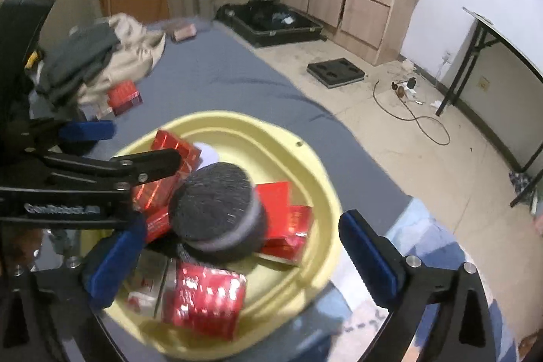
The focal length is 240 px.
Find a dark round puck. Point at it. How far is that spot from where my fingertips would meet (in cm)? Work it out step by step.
Where the fingertips would meet: at (244, 211), depth ≈ 12.9 cm
Dark round puck: at (216, 208), depth ≈ 15.4 cm
Forward = object depth − fingertip depth = 15.4 − 12.9 = 2.5 cm
Right of the fingertips ≈ -1.8 cm
Down from the fingertips ≈ 0.5 cm
Distance = √(forward² + right² + down²) = √(2.5² + (-1.8)² + 0.5²) = 3.1 cm
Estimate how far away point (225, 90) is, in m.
0.392
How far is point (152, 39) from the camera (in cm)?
47.4
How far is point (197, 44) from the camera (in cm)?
50.8
